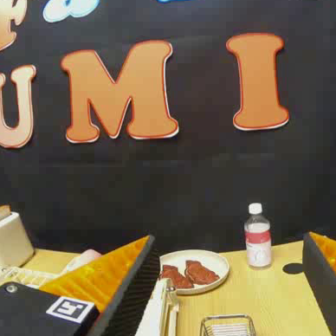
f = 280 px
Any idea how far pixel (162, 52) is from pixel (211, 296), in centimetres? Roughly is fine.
71 cm
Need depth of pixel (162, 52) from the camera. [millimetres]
725 mm
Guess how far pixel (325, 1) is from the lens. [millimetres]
610 mm
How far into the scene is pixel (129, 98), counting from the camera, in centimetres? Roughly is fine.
77 cm
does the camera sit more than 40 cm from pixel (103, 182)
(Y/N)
Y
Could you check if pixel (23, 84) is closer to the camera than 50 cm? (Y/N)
N
